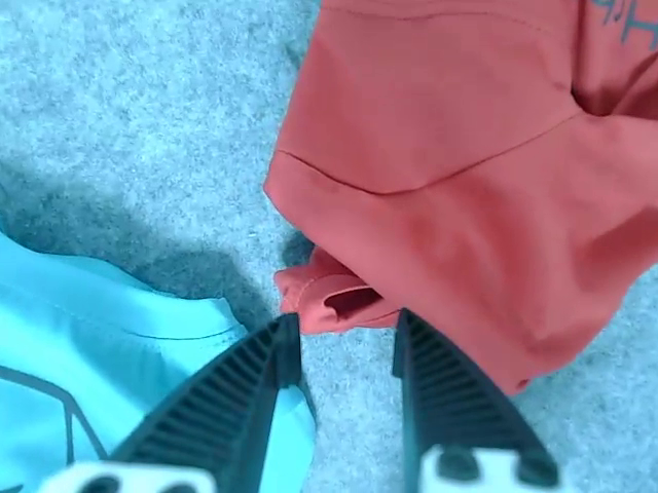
the spot at <288, 451> range from camera: 0.230 m
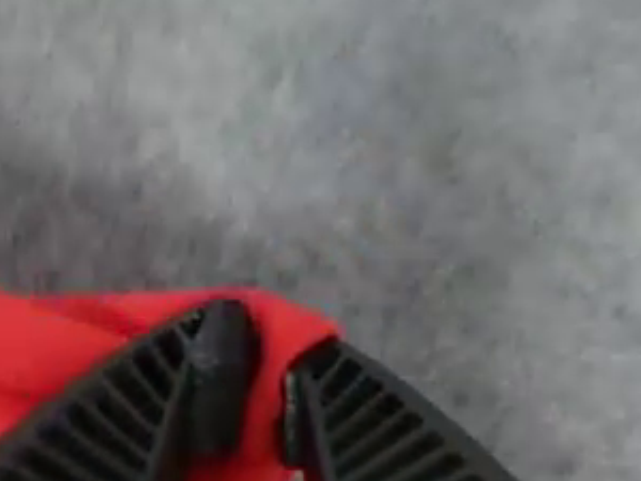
the spot at <592, 212> range from camera: 0.247 m
